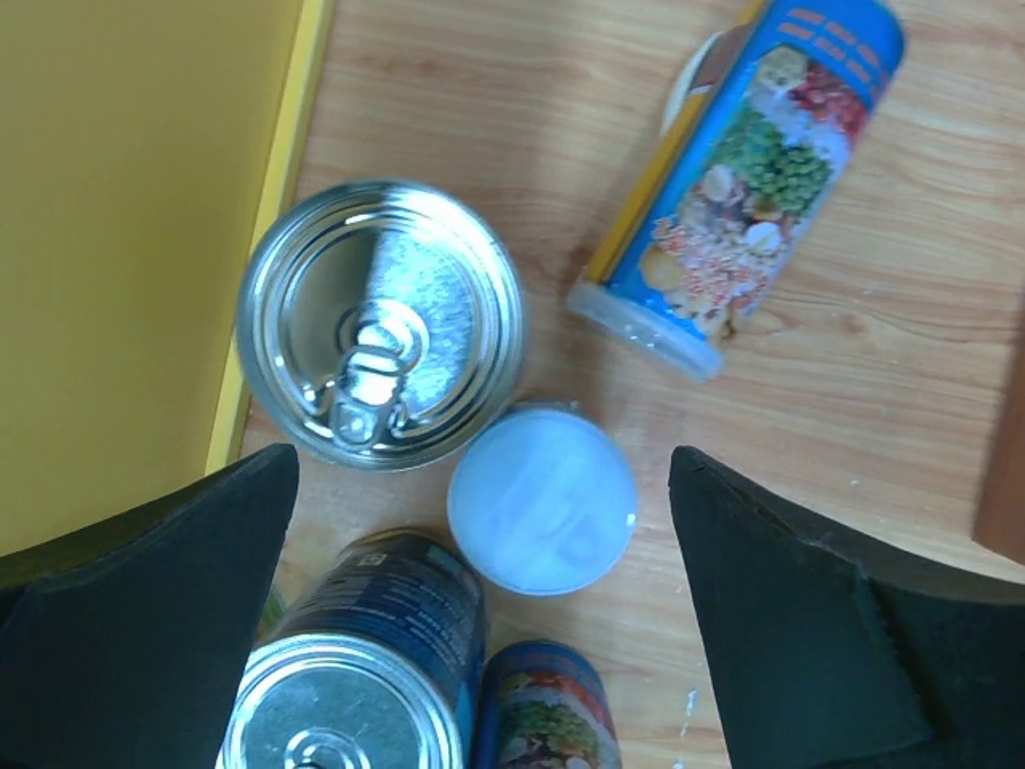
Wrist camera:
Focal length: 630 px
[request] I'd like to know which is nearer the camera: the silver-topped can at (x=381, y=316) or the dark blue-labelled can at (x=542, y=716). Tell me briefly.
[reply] Pretty sure it's the silver-topped can.
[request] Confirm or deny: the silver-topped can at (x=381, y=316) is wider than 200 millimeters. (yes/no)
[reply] no
